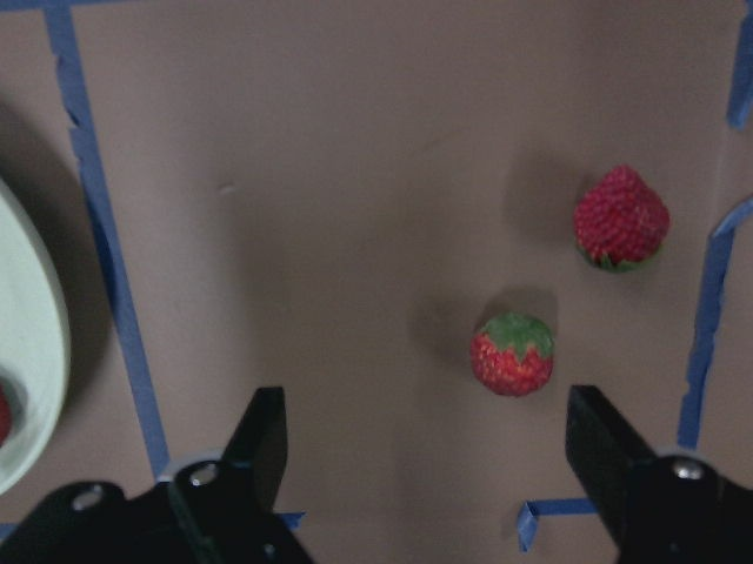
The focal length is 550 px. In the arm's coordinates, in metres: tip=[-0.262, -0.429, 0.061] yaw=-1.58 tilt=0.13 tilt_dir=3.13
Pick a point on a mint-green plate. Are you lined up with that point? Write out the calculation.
Mint-green plate: at (35, 337)
Spot straight below the gripper: (417, 318)
Offset right in the picture ≈ -0.148 m
Offset up in the picture ≈ 0.001 m
Picture right, in the arm's axes = (cos(yaw), sin(yaw)) = (cos(-1.58), sin(-1.58)) = (-0.009, -1.000)
Picture up, in the arm's axes = (-sin(yaw), cos(yaw)) = (1.000, -0.009)
Move = offset right × picture right + offset up × picture up = -0.148 × (-0.009, -1.000) + 0.001 × (1.000, -0.009) = (0.002, 0.148) m
Target = tip + move = (-0.262, -0.429) + (0.002, 0.148) = (-0.260, -0.281) m
Distance to move = √(0.002² + 0.148²) = 0.148 m
Lined up (within 0.02 m)? 0.148 ≥ 0.02, so no
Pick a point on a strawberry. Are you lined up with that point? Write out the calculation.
Strawberry: at (513, 347)
Spot straight below the gripper: (417, 318)
Offset right in the picture ≈ 0.034 m
Offset up in the picture ≈ -0.001 m
Picture right, in the arm's axes = (cos(yaw), sin(yaw)) = (cos(-1.58), sin(-1.58)) = (-0.009, -1.000)
Picture up, in the arm's axes = (-sin(yaw), cos(yaw)) = (1.000, -0.009)
Move = offset right × picture right + offset up × picture up = 0.034 × (-0.009, -1.000) + (-0.001) × (1.000, -0.009) = (-0.001, -0.034) m
Target = tip + move = (-0.262, -0.429) + (-0.001, -0.034) = (-0.263, -0.463) m
Distance to move = √((-0.001)² + (-0.034)²) = 0.034 m
Lined up (within 0.02 m)? 0.034 ≥ 0.02, so no
